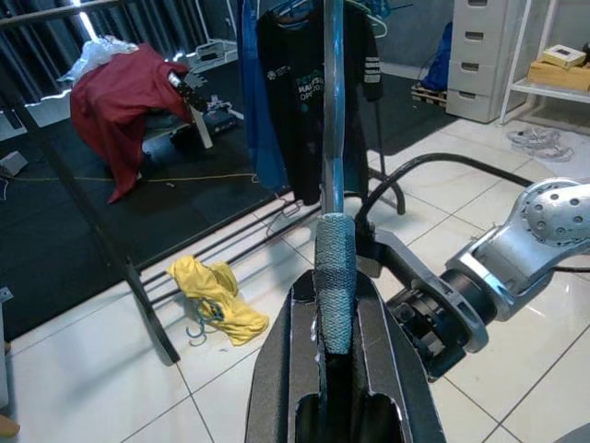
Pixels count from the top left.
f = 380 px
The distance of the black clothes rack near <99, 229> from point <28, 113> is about twenty-eight centimetres.
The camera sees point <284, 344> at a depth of eight centimetres.
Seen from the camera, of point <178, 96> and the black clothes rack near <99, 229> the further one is point <178, 96>.
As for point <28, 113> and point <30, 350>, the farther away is point <30, 350>.
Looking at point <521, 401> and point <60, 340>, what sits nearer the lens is point <521, 401>.
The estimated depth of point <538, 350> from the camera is eighty-six centimetres.
